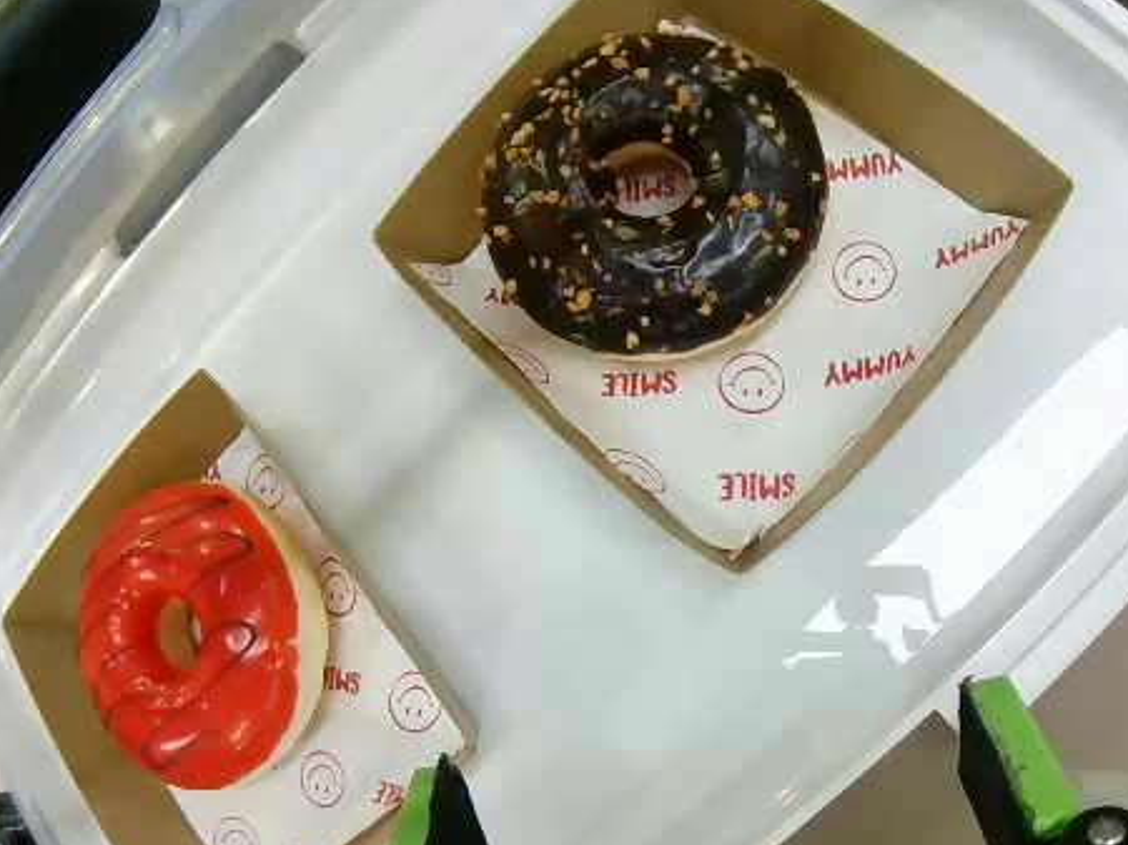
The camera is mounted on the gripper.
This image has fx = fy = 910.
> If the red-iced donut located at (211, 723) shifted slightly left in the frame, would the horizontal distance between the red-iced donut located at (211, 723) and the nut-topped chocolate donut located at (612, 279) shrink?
no
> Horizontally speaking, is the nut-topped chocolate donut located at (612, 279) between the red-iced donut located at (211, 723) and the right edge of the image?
yes
